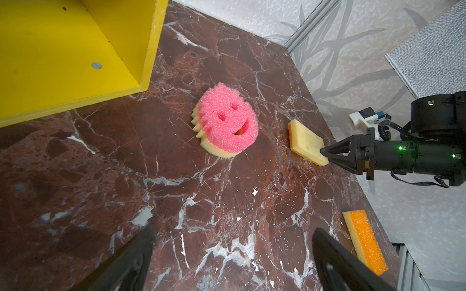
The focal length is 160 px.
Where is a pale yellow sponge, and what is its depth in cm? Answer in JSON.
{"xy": [306, 140], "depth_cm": 37.2}
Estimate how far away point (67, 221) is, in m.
0.14
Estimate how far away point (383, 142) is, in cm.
31.9
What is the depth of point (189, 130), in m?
0.24
